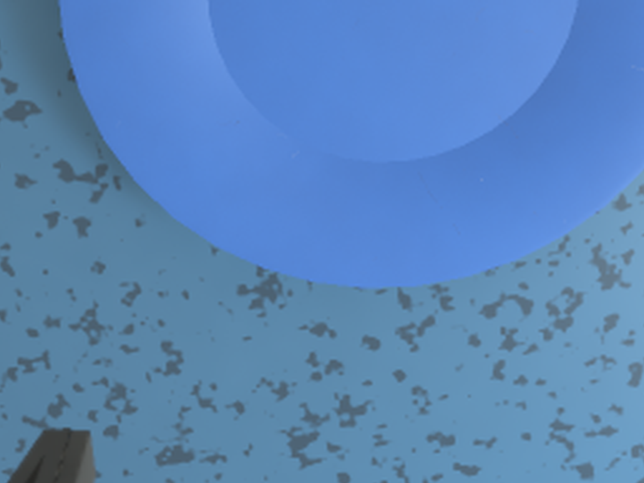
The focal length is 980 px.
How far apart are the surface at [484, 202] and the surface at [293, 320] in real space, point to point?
roughly 8.8 centimetres
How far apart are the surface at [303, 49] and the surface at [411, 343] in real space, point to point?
roughly 13.1 centimetres
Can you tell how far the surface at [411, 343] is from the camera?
roughly 39.0 centimetres
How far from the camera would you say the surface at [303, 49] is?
roughly 32.1 centimetres
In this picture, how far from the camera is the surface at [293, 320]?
roughly 38.1 centimetres
